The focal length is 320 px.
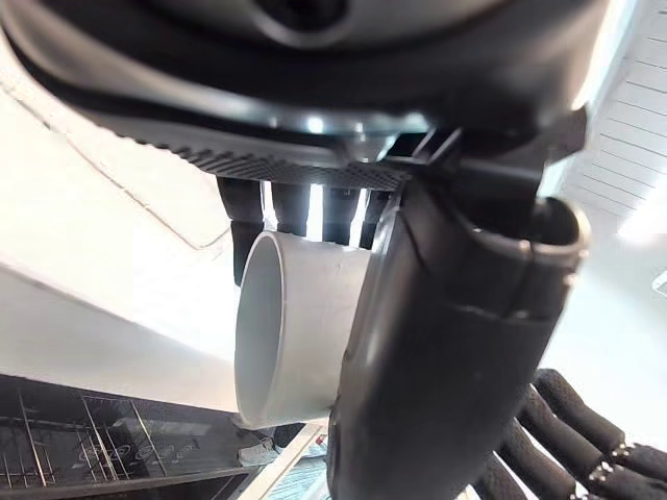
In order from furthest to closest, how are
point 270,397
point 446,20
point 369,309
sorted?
1. point 270,397
2. point 369,309
3. point 446,20

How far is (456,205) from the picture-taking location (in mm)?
53

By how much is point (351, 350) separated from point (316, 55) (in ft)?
0.185

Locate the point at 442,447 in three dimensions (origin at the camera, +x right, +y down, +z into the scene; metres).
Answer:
(0.018, 0.036, 0.062)

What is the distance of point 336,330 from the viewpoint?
0.108 meters

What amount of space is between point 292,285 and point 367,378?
4.9cm

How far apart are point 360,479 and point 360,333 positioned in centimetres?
3.3

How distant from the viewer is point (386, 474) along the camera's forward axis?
2.63 inches

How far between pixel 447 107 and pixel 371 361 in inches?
1.82

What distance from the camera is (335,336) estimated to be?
0.108m

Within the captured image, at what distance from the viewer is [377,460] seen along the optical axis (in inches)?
2.60

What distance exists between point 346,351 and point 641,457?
0.426 ft

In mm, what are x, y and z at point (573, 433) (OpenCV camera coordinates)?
(91, 70, 127)

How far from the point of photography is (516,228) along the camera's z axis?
5.4 cm

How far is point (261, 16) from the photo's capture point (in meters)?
0.040

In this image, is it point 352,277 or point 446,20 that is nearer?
point 446,20

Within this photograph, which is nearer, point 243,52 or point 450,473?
point 243,52

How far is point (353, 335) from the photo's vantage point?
0.072m

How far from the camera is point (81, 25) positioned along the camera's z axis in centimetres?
3.9

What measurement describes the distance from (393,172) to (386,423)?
5.3 centimetres

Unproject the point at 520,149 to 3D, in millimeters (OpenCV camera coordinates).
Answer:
(28, -19, 52)

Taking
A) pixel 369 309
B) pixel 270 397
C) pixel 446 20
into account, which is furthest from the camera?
pixel 270 397
